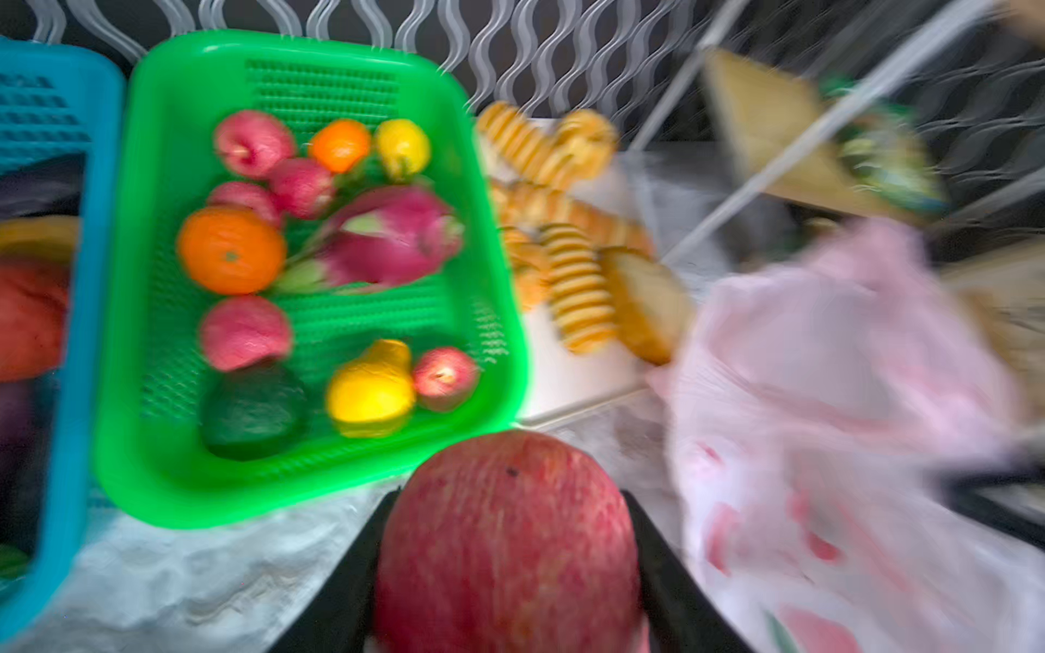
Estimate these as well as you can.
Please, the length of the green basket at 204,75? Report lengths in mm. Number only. 371
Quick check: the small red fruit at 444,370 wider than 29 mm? yes
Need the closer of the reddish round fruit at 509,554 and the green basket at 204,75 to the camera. reddish round fruit
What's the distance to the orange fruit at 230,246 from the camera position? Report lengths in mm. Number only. 270
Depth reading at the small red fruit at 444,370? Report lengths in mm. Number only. 312
